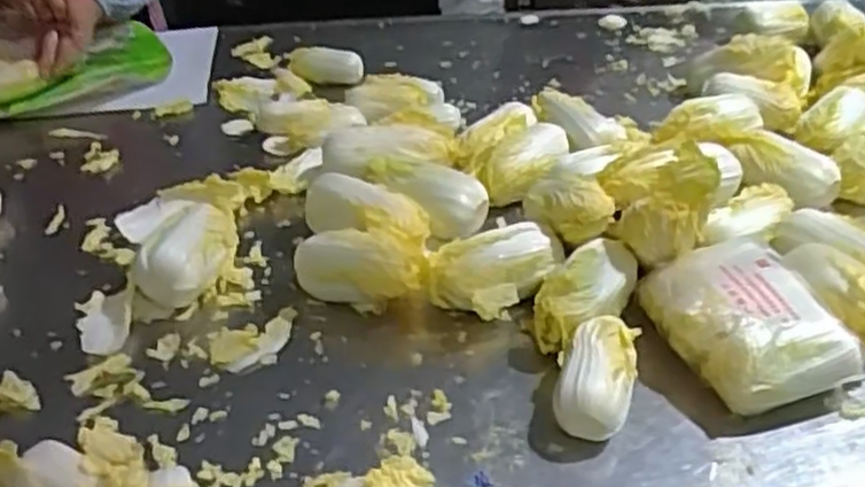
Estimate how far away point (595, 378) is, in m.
0.734
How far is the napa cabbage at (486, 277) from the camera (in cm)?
87.7
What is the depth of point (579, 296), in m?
0.813
